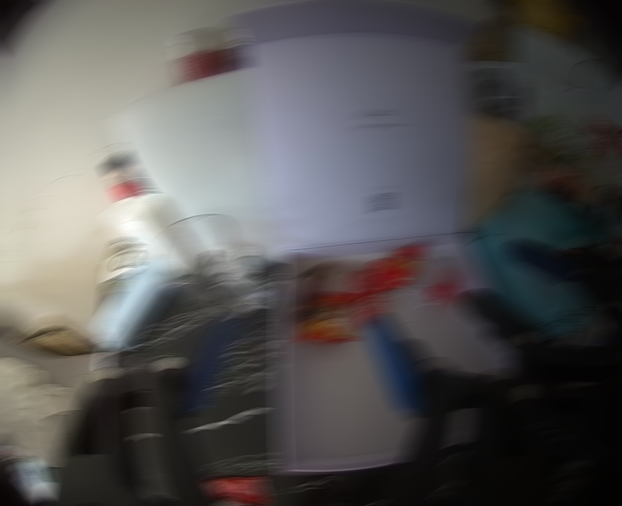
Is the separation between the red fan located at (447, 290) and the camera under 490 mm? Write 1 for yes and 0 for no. 1
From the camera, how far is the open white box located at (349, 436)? 181 mm
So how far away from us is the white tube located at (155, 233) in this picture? 259 mm
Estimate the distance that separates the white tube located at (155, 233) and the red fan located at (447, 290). 369 mm
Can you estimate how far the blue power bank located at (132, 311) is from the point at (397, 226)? 366 mm
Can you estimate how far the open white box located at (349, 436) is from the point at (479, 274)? 221 mm
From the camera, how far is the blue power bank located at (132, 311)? 271 mm
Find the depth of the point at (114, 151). 303 mm
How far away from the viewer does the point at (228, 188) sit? 242 mm
